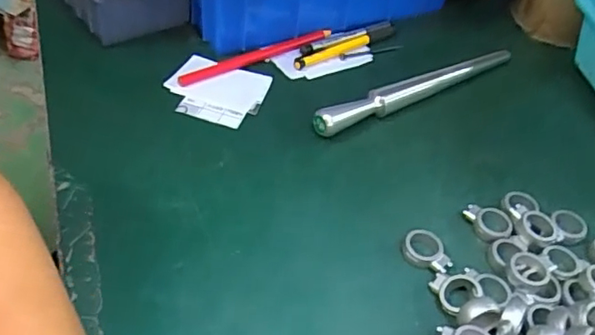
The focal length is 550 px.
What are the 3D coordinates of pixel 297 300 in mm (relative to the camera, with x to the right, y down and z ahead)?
(0, 84, 348)

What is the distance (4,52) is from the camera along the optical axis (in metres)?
1.842

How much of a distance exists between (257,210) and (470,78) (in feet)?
0.841

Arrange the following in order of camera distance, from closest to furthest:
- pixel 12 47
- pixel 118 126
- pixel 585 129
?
1. pixel 118 126
2. pixel 585 129
3. pixel 12 47

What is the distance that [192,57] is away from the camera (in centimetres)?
49.8

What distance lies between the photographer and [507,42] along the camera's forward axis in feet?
1.916

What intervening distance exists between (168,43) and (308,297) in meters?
0.293

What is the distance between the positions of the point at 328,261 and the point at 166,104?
7.84 inches

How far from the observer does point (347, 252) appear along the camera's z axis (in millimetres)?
372

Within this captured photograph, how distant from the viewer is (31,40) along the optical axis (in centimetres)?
180.6

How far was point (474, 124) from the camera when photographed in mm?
481

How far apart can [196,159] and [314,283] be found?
0.457 feet

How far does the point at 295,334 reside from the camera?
1.092ft

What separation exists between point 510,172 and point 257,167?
206 millimetres

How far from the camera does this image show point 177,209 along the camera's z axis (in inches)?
15.26

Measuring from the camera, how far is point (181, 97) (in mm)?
463

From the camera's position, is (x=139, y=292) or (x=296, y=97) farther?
(x=296, y=97)

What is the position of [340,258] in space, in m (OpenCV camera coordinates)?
(0.029, 0.061, 0.369)

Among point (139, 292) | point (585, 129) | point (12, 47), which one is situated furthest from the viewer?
point (12, 47)

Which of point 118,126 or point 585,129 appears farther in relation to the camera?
point 585,129

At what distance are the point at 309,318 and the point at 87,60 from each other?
31.6 centimetres

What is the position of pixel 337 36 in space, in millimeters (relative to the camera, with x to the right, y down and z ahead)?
(40, -129, 542)

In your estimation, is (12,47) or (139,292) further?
(12,47)
